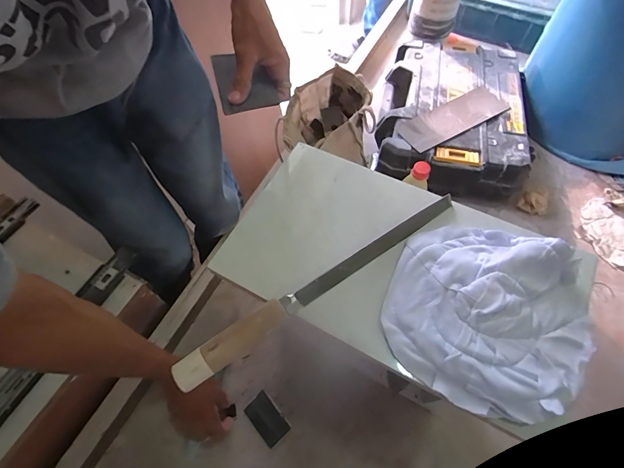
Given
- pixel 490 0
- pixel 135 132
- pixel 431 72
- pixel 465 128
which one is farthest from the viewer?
pixel 490 0

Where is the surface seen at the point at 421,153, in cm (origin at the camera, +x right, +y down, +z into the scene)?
(22.9, -16.9, 70.9)

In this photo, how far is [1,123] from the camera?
15.01 inches

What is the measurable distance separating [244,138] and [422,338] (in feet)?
3.012

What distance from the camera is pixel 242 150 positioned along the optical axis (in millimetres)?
1092

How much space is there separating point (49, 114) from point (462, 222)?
0.486 m

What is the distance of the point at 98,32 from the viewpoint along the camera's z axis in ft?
0.967

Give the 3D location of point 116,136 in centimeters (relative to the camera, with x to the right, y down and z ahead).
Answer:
(-27.3, -13.5, 47.2)

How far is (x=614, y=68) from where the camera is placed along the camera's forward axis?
0.873m

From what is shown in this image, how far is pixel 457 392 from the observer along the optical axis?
0.280 m

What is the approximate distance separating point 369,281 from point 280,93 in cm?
26.9

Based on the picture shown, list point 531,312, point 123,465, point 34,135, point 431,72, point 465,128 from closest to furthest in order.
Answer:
1. point 531,312
2. point 34,135
3. point 123,465
4. point 465,128
5. point 431,72

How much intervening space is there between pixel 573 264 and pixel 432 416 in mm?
386

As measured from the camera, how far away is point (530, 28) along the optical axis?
1.028 meters

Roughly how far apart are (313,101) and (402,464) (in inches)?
28.15

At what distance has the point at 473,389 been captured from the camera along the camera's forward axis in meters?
0.278

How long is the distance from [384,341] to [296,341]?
333 mm

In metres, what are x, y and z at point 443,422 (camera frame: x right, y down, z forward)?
(0.220, 0.316, 0.567)

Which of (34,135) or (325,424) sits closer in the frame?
(34,135)

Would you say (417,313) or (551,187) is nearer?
(417,313)

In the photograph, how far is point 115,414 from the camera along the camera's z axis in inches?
21.28

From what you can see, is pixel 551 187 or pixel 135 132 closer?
pixel 135 132

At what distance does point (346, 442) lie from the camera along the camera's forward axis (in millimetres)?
549
